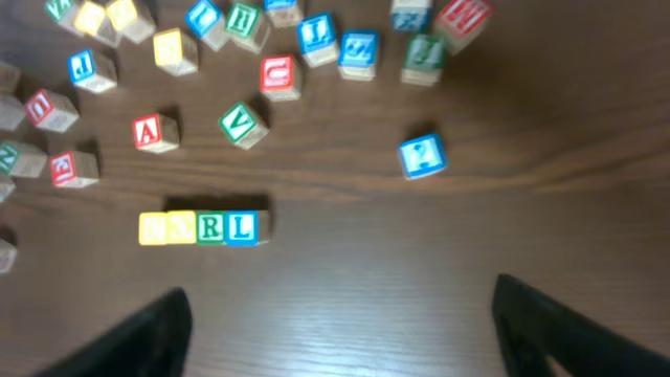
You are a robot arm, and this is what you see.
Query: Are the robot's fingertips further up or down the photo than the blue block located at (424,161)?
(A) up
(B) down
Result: (B) down
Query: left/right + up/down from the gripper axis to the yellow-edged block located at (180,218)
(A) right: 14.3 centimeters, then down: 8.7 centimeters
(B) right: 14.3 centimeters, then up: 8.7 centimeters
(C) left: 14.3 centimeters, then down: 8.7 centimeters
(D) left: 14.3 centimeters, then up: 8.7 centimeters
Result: (C) left: 14.3 centimeters, then down: 8.7 centimeters
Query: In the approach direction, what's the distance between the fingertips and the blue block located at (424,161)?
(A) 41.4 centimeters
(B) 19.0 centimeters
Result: (B) 19.0 centimeters
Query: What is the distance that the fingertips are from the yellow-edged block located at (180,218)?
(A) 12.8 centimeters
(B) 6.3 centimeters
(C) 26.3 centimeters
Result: (C) 26.3 centimeters
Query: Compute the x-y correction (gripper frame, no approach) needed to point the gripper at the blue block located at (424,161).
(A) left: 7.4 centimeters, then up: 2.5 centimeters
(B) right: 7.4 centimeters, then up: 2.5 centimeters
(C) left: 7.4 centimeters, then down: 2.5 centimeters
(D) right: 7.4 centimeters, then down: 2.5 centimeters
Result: (D) right: 7.4 centimeters, then down: 2.5 centimeters
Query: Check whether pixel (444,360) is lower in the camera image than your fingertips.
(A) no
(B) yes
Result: (B) yes
